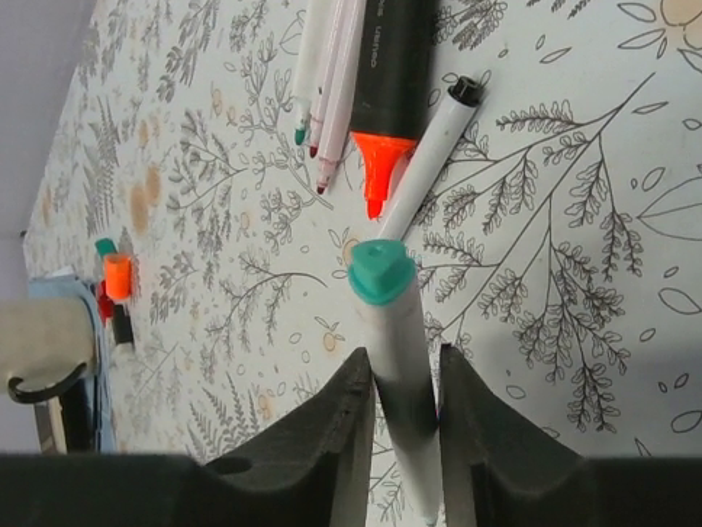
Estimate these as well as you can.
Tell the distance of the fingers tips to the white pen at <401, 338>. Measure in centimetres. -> approx. 3.3 cm
